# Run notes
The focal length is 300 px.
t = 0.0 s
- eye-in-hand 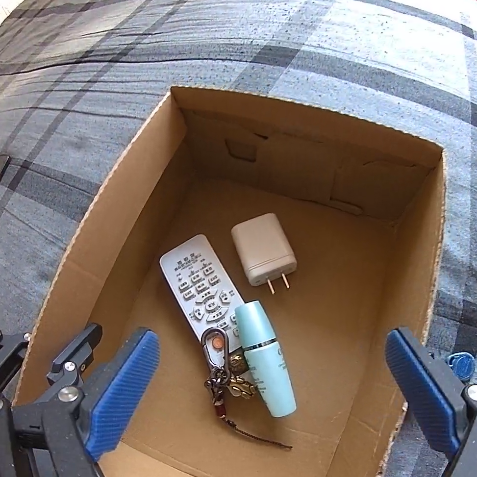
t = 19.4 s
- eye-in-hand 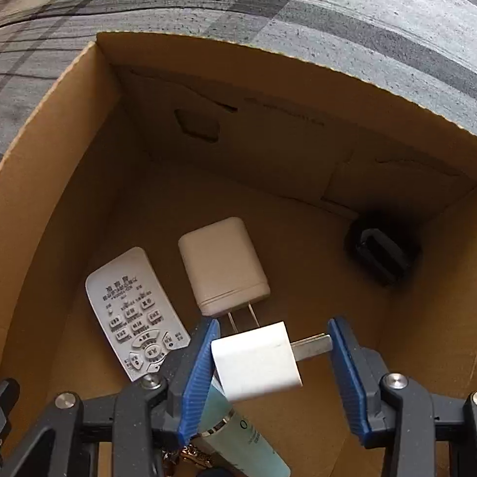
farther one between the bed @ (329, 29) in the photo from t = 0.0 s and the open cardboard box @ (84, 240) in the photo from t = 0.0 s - The bed.
